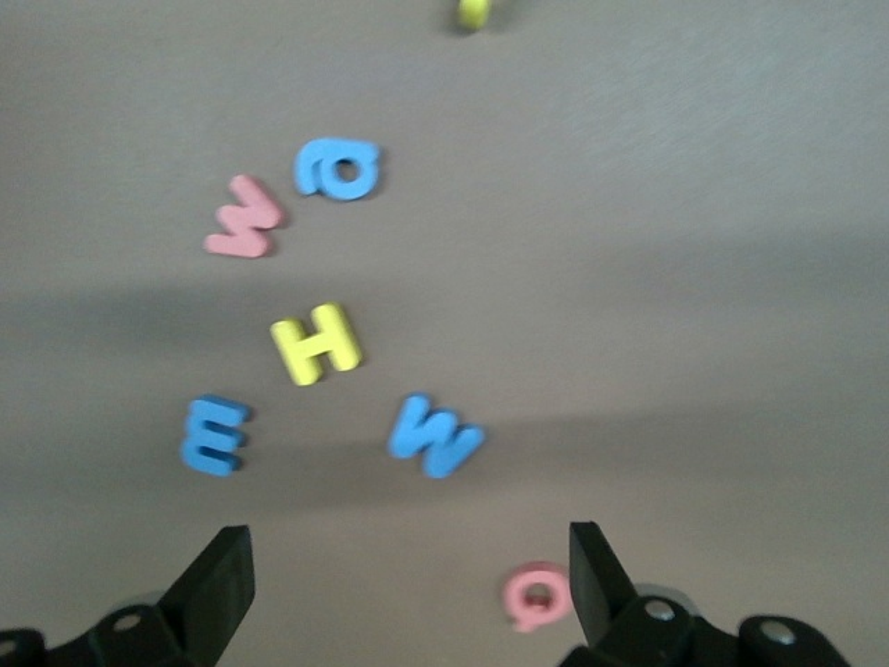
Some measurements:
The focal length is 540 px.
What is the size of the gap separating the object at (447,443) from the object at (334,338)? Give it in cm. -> 3
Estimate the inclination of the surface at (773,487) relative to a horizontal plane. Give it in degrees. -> 0
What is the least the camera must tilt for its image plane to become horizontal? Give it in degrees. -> 13
